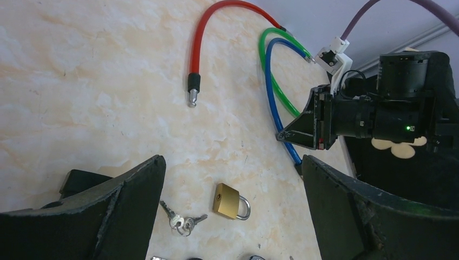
Question: Determine the axial distance between the fingertips and the brass padlock at column 227, row 197.
Answer: 4.0 cm

Question: how far left or right do the fingers have to go to be in line with the brass padlock at column 227, row 197
Answer: Left: 0.8 cm

